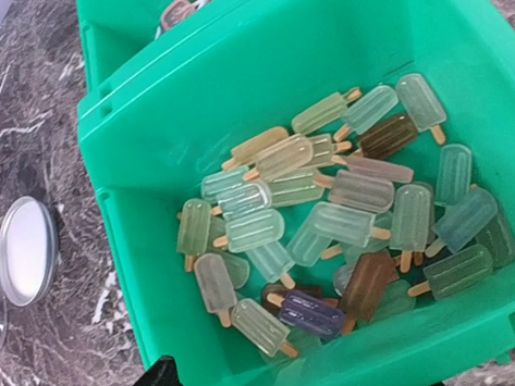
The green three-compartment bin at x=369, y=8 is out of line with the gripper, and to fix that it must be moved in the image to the left.
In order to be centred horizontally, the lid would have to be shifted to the right.
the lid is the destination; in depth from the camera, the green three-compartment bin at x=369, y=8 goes farther
